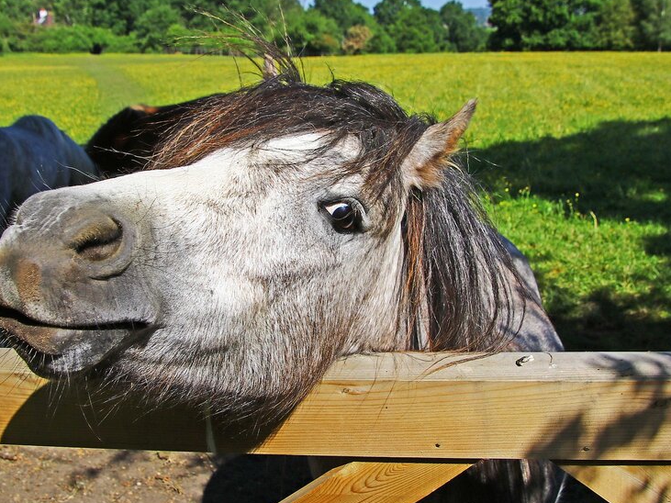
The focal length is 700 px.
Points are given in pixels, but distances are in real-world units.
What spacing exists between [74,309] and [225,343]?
15.4 inches

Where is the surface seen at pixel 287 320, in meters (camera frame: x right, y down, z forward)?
(-0.12, 0.17, 1.70)

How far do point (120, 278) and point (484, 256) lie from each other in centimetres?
128

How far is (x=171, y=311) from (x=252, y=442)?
44cm

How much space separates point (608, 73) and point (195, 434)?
34630mm

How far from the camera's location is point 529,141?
47.5 feet

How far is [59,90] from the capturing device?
30.1 m

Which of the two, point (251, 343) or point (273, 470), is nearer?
point (251, 343)

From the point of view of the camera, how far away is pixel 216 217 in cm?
158

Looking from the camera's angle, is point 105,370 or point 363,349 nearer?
point 105,370

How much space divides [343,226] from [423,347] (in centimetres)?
53

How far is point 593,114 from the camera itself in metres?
18.7

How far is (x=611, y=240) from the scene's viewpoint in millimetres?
8025

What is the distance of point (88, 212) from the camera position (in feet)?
4.34

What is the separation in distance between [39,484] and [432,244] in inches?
142

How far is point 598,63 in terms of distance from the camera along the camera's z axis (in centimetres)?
3919

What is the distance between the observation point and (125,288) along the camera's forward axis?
4.42 ft

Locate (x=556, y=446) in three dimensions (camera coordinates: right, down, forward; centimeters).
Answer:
(48, 42, 154)

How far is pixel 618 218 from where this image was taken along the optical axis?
8.82 metres

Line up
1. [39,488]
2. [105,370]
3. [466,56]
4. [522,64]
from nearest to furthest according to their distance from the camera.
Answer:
[105,370]
[39,488]
[522,64]
[466,56]

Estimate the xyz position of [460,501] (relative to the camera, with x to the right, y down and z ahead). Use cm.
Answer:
(39, 78, 223)

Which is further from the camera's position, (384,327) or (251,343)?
(384,327)

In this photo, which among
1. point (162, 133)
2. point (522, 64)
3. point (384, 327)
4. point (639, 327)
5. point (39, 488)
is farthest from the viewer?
point (522, 64)
